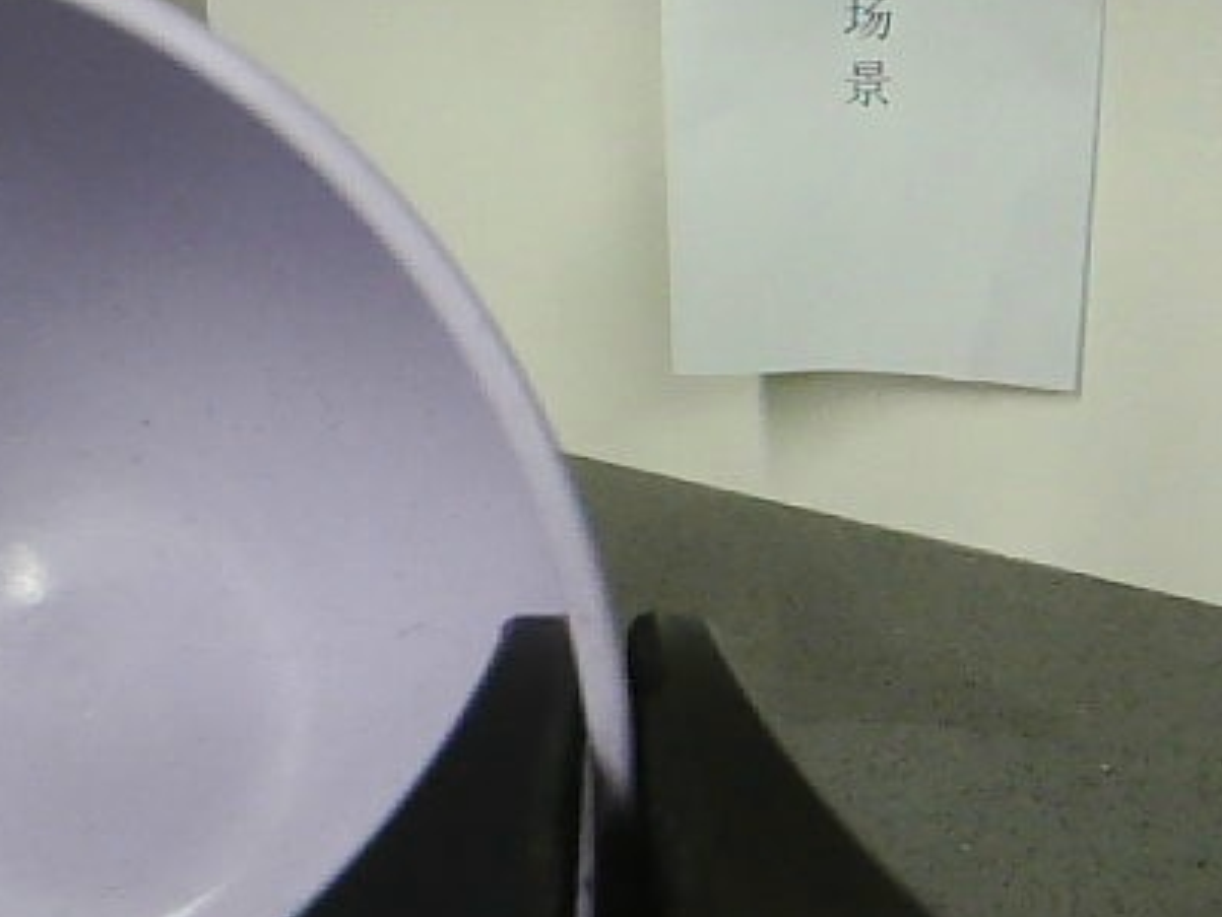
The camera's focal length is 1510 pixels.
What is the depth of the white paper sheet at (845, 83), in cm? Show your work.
Physical size: about 20.5 cm
Opposite edges: (665, 83), (1095, 83)
Size in pixels = 1095 - 665 = 430 px
Distance from the camera = focal length * physical size / size in pixels = 1510 * 20.5 / 430 = 72.0 cm
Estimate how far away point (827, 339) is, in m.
0.814
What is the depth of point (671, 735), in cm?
9.5
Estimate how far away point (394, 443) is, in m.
0.151
